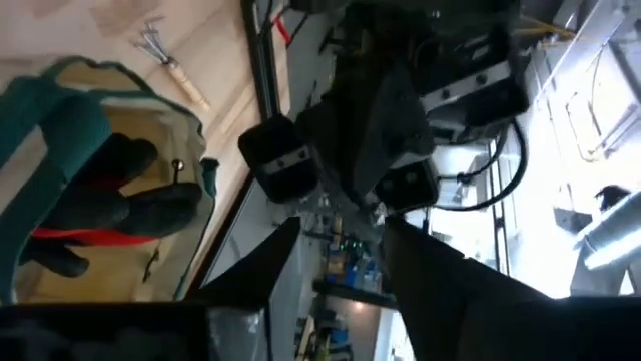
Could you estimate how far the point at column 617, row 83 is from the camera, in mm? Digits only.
3197
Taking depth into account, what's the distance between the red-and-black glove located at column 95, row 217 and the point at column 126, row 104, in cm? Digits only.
6
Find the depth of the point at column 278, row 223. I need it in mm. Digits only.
4049
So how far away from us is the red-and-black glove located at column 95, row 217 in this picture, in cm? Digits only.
16
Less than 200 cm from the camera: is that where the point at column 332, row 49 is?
No.
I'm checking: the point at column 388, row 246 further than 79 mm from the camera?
Yes.
